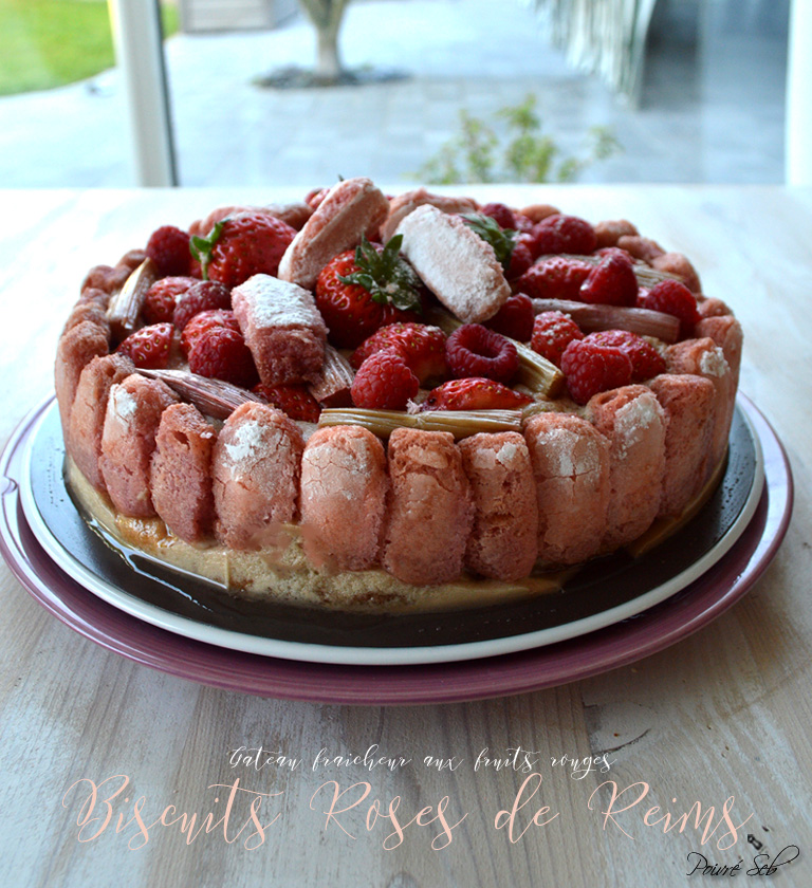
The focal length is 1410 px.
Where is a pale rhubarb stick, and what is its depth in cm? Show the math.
Pixel: (614, 318)
Edge pixels: (533, 303), (679, 329)
Span in pixels = √((679 − 533)² + (329 − 303)²) = 148 px
Real span ≈ 5.8 cm
Distance = focal length × real span ÷ span in pixels = 1410 × 5.8 ÷ 148 = 55.3 cm
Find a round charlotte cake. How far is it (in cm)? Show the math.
Pixel: (394, 400)
Edge pixels: (61, 405), (733, 389)
Span in pixels = √((733 − 61)² + (405 − 389)²) = 672 px
Real span ≈ 24.1 cm
Distance = focal length × real span ÷ span in pixels = 1410 × 24.1 ÷ 672 = 50.6 cm
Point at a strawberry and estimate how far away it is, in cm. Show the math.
Pixel: (367, 292)
Edge pixels: (327, 324), (405, 262)
Span in pixels = √((405 − 327)² + (324 − 262)²) = 100 px
Real span ≈ 3.8 cm
Distance = focal length × real span ÷ span in pixels = 1410 × 3.8 ÷ 100 = 53.6 cm
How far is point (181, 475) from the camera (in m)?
0.484
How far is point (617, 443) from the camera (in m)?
0.489
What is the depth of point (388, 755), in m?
0.458
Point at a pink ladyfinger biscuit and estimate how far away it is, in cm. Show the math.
Pixel: (631, 458)
Edge pixels: (629, 386), (633, 538)
Span in pixels = √((633 − 629)² + (538 − 386)²) = 152 px
Real span ≈ 5.3 cm
Distance = focal length × real span ÷ span in pixels = 1410 × 5.3 ÷ 152 = 49.2 cm
